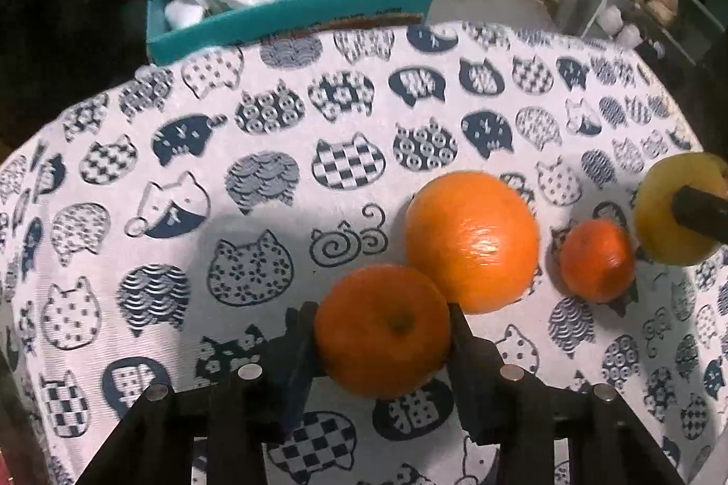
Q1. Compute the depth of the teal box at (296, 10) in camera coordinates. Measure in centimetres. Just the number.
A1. 28.2

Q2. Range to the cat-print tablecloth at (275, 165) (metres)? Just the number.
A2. 0.171

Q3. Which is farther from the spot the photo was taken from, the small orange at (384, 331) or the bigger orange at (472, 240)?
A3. bigger orange

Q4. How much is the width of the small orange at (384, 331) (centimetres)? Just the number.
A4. 4.2

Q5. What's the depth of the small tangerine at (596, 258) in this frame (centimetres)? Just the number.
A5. 14.5

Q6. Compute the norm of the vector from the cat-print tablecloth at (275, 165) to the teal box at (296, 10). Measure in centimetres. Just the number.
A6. 22.6

